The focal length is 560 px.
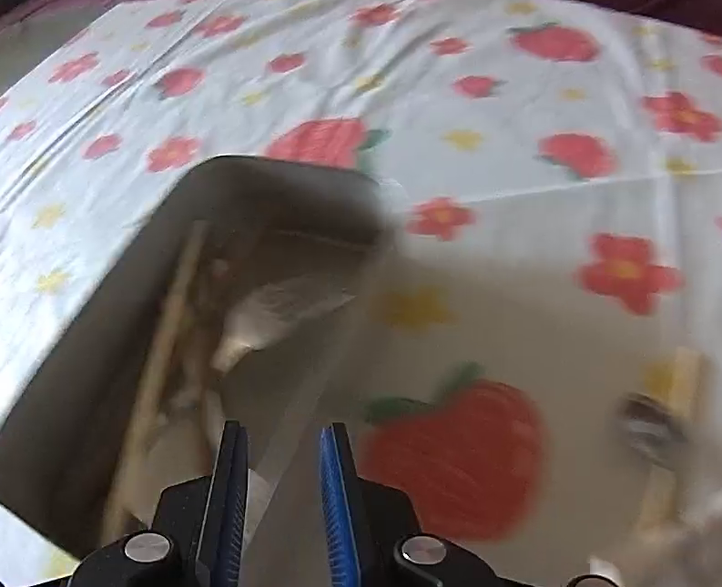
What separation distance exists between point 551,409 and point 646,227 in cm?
13.3

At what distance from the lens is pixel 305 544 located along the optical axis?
20.7cm

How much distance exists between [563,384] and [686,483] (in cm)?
7.4

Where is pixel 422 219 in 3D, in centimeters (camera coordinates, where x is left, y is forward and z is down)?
(-3.5, 31.5, -4.1)

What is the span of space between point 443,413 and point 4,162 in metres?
0.448

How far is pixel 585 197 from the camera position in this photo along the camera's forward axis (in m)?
0.313

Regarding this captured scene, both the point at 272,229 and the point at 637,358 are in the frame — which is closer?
the point at 637,358

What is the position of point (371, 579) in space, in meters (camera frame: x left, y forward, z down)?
(-0.003, 0.076, 0.042)

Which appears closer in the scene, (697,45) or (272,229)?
(272,229)

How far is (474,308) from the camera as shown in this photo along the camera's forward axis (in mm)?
273

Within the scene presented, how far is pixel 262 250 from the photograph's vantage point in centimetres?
31.0

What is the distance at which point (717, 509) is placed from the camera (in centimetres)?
19.2

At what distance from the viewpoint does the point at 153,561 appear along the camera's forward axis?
0.070 meters

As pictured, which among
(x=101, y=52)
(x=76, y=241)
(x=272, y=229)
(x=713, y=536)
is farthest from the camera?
(x=101, y=52)

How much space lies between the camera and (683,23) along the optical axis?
671 millimetres

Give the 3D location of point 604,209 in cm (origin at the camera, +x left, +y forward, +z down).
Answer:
(-14.3, 30.5, -4.9)

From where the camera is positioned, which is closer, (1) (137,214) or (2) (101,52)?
(1) (137,214)

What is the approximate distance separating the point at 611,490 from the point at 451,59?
0.351m

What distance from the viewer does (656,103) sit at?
0.369 m

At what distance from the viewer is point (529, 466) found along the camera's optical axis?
219 mm

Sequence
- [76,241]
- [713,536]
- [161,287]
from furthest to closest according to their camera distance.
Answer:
[76,241] → [161,287] → [713,536]

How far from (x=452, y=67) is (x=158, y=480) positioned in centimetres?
36.8

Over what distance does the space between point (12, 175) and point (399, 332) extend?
1.225ft
